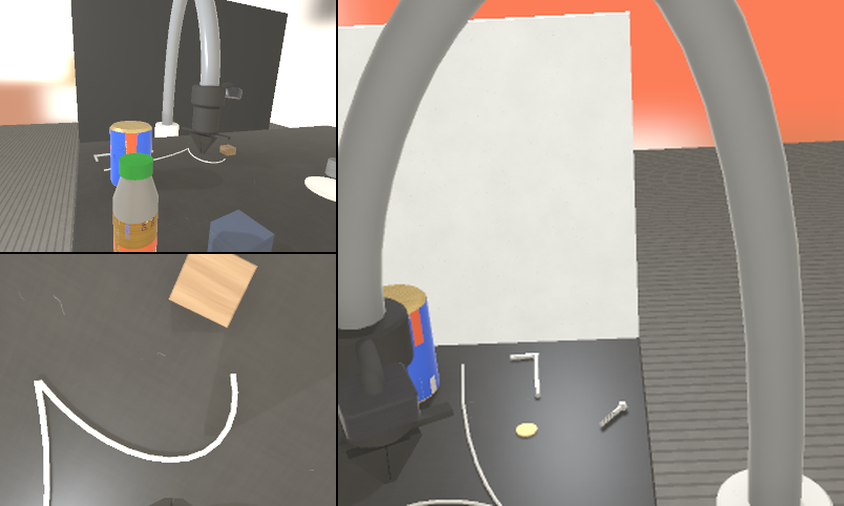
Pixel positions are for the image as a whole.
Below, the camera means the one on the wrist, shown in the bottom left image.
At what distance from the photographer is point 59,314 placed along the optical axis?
0.502 ft

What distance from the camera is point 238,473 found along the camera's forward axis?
6.39 inches

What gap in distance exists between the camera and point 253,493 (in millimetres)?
164

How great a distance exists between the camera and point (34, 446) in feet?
0.567

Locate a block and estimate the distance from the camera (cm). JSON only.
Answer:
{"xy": [212, 281], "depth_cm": 12.2}
